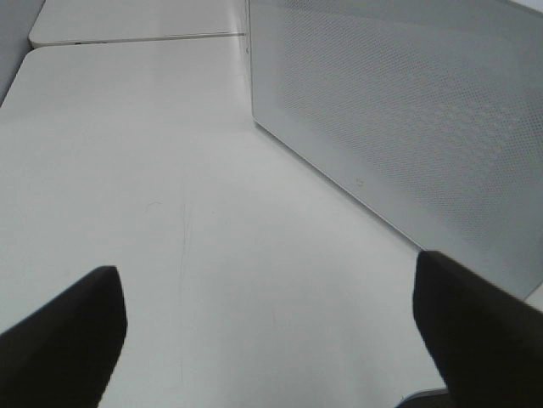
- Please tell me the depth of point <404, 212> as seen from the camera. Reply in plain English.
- It's roughly 41.1 cm from the lens.
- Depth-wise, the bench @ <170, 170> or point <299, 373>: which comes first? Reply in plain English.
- That's point <299, 373>.
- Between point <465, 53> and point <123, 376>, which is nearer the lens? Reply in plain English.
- Point <465, 53>, it seems.
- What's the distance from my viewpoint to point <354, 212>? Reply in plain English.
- About 45.8 cm.
